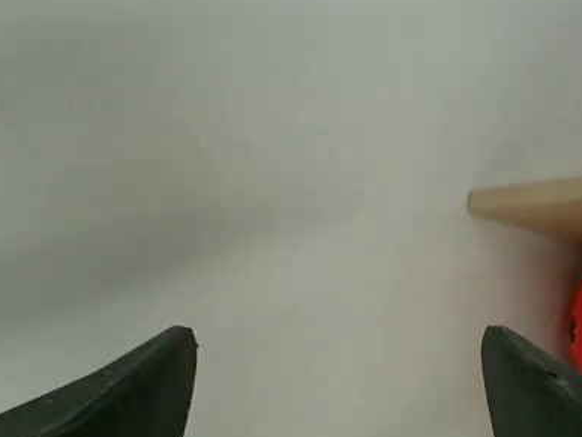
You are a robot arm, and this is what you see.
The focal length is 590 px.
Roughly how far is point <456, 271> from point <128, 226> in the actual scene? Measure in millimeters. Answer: 210 millimeters
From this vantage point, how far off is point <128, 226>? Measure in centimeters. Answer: 27.7 centimeters
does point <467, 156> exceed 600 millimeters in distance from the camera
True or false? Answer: false
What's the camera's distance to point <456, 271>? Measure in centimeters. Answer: 37.7 centimeters
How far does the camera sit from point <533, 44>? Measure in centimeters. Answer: 42.6 centimeters
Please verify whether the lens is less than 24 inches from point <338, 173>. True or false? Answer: true
